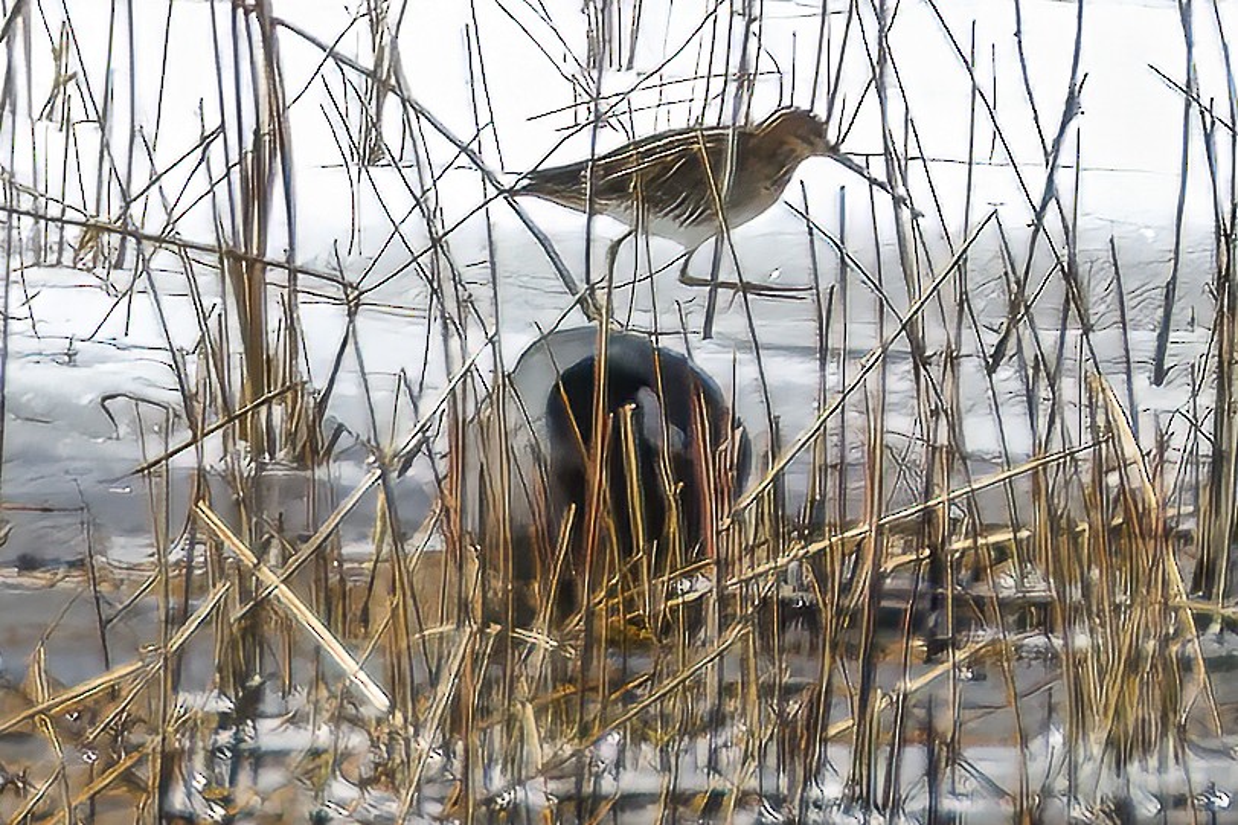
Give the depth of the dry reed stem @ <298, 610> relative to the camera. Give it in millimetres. 1164 millimetres
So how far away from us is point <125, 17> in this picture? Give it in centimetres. 139.8 centimetres
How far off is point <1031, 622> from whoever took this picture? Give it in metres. 1.409 metres
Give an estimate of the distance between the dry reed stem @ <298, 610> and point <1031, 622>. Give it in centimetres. 54.5 centimetres
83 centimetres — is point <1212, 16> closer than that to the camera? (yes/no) no
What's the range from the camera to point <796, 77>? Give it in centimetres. 144.6 centimetres
